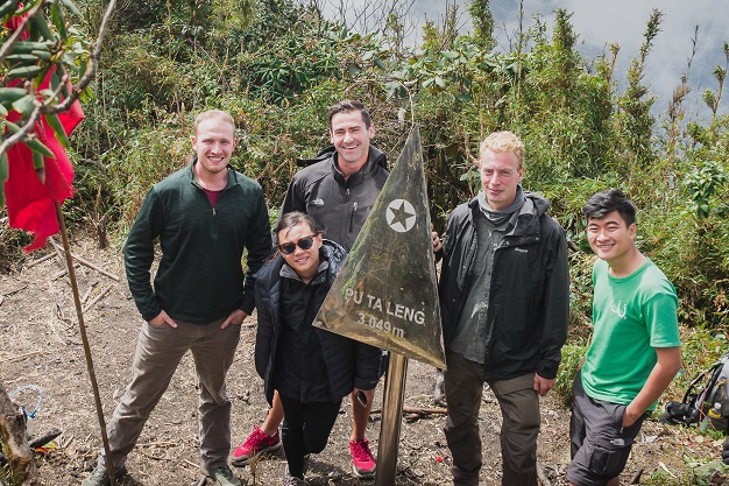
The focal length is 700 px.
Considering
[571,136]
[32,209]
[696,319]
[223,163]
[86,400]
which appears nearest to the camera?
[32,209]

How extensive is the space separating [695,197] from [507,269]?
3.75 meters

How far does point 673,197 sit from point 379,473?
498 centimetres

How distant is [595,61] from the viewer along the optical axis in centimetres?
921

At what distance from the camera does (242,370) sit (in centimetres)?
570

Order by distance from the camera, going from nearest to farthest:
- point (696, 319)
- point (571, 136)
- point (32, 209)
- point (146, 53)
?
point (32, 209), point (696, 319), point (571, 136), point (146, 53)

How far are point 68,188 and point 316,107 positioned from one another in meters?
5.84

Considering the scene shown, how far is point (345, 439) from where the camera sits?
4.75 meters

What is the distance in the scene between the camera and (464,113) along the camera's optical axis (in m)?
7.59

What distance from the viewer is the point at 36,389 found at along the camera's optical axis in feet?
16.9

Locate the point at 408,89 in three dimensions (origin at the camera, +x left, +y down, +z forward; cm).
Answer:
(-49, -172, 773)

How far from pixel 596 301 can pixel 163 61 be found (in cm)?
739

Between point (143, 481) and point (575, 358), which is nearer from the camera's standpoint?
point (143, 481)

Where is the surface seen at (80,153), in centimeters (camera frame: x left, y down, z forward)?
(340, -109, 842)

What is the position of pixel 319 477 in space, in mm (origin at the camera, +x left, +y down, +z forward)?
(262, 1368, 4256)

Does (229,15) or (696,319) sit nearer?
(696,319)

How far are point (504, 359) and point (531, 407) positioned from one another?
0.86 ft

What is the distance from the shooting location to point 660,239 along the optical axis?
6.78 m

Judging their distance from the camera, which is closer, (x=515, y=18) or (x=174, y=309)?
(x=174, y=309)

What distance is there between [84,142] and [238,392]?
4.50 m

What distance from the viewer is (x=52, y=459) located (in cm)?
427

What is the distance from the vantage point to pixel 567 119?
7.78 metres

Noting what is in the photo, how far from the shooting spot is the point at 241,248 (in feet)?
12.5
